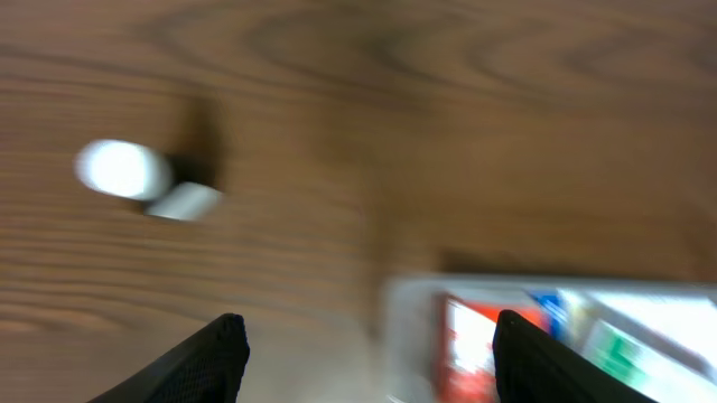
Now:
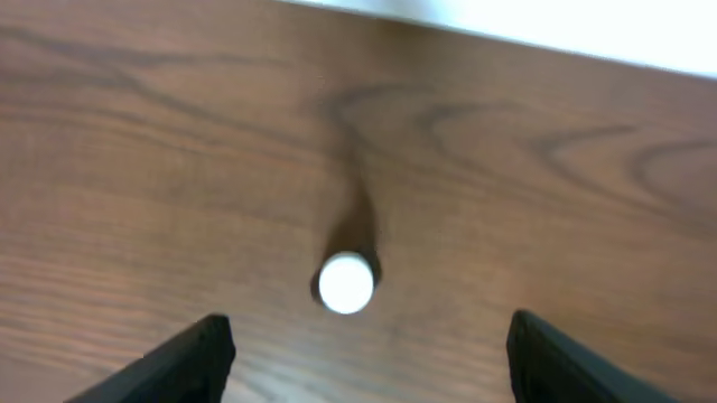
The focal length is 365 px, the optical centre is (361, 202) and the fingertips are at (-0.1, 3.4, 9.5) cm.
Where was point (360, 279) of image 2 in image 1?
[131, 159]
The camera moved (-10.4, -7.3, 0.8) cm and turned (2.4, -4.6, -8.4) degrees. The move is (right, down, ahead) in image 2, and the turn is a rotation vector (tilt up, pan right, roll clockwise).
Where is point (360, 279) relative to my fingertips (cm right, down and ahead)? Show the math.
In image 1: (131, 159)
Lens distortion: small
With the camera's turn undone = (131, 159) rotated by (-2.4, 4.6, 8.4) degrees = (178, 147)
Shift in x = 178 - 360 = -182 px
Pixels from centre = 178 - 361 = -183 px
Depth = (focal length · move right - pixels from centre · move ahead) / shift = (365 · (-10.4) - (-183) · 0.8) / (-182) = (-3796 - (-146.4)) / (-182) = -3649.6 / (-182) = 20.1 cm
Right of the camera = (x - centre x) · depth / focal length = (360 - 361) · 20.1 / 365 = -0.1 cm
Down from the camera = (y - centre y) · depth / focal length = (279 - 202) · 20.1 / 365 = 4.2 cm
From the fingertips = (right, down, depth) - fingertips = (-0.1, 4.2, 20.1) - (-0.1, 3.4, 9.5) = (0.0, 0.8, 10.6) cm
Would the fingertips close on that exact spot? no
